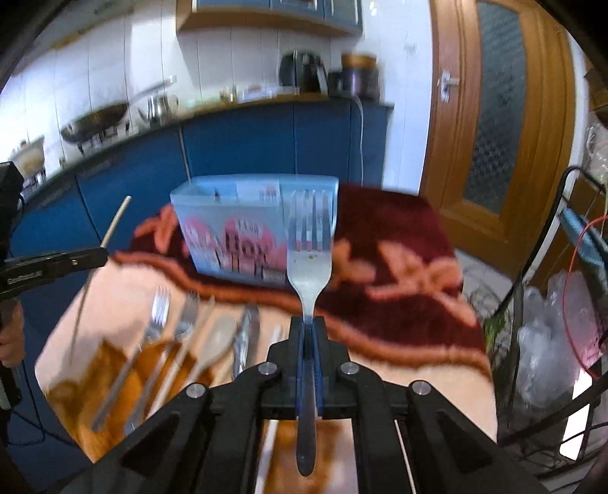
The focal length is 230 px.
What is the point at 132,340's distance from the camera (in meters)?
0.205

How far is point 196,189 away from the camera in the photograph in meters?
0.276

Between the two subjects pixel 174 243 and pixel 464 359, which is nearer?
pixel 464 359

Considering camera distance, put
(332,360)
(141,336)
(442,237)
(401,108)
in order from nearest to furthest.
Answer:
(332,360) < (141,336) < (442,237) < (401,108)

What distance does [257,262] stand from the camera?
0.843 feet

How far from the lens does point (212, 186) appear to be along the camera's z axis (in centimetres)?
27.9

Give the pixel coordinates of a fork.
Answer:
(310, 266)

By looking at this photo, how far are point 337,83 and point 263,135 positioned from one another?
2.445ft

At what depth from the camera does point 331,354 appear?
84 millimetres

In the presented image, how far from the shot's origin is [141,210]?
626 mm

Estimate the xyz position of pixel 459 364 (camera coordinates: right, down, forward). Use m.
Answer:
(0.151, 0.098, 0.175)

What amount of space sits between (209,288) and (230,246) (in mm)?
61

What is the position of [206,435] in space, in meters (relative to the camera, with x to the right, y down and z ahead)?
(-0.028, 0.050, 0.050)

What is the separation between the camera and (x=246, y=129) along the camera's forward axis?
2.408ft

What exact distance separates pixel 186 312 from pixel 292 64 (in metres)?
1.259

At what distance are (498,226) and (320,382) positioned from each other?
1.445 metres

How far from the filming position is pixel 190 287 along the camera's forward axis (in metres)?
0.269

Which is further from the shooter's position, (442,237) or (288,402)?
(442,237)
